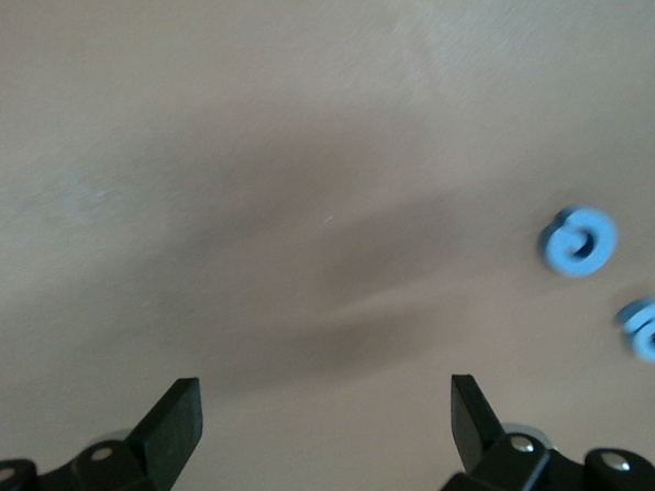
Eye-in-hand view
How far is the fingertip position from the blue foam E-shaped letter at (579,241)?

Looks like 135 mm.

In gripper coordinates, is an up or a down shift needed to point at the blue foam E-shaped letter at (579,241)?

Go up.

